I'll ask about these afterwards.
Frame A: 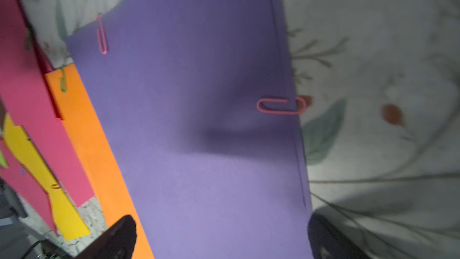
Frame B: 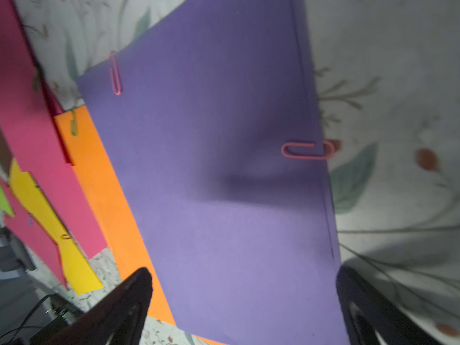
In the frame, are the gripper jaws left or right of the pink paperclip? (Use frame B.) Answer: right
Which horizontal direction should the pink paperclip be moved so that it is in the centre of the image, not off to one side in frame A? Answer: right
